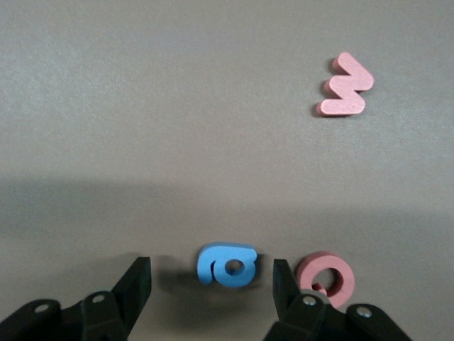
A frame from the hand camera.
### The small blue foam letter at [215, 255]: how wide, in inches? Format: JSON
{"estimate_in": 1.3}

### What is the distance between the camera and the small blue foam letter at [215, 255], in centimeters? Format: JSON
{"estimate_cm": 15.4}

